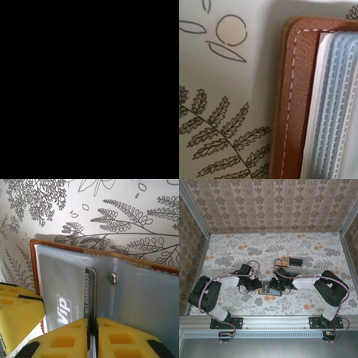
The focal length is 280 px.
Give me the range from the camera to point <264, 58>. A rough figure will do. Answer: Around 3 in
Depth to point <184, 161>, please. A rough figure will do. Answer: Around 3 in
How far away does point <329, 111> sit from the point where this was shot? A rough figure will do. Answer: Around 3 in
Need depth of point <324, 58> from the camera. A rough figure will do. Answer: Around 3 in
Straight-line distance, point <184, 161> to point <352, 134>? A rough figure will do. Answer: Around 2 in
From where this photo was taken, how far away is point <225, 36>? A rough figure will do. Answer: Around 3 in
